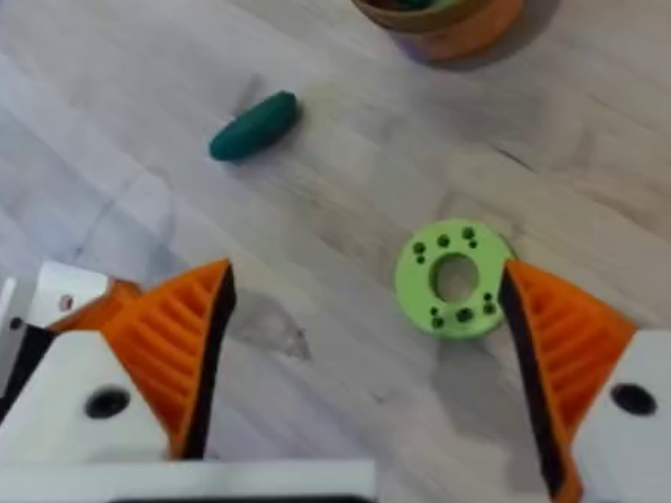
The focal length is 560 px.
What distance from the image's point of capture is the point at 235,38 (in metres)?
0.54

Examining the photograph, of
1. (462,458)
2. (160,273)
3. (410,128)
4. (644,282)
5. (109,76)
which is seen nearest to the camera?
(644,282)

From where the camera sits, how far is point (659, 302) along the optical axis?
0.37m

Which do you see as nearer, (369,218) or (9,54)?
(369,218)

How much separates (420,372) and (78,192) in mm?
404

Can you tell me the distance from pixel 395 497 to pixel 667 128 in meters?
0.33

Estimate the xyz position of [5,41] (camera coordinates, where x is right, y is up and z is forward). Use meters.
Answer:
(-0.393, 0.251, 0.678)

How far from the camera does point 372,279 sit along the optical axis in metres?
0.45

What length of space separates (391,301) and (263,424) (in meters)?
0.15

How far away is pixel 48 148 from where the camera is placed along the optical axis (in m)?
0.62

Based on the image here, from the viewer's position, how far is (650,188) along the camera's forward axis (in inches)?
14.84

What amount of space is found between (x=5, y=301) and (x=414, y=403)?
28.3 cm

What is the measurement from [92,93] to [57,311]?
0.35 m

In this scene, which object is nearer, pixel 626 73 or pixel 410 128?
pixel 626 73

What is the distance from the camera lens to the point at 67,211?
1.959 feet

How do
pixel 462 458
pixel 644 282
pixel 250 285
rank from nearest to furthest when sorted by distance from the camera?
pixel 644 282, pixel 462 458, pixel 250 285

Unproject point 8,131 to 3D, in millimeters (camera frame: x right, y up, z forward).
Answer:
(-375, 138, 653)

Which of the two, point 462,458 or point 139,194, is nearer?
point 462,458

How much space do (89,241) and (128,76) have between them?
0.18m

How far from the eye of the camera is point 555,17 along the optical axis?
16.42 inches

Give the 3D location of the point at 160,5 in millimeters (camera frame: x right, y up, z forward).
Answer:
(-181, 256, 584)

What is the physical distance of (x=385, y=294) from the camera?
1.460 ft

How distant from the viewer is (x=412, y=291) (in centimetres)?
41.5
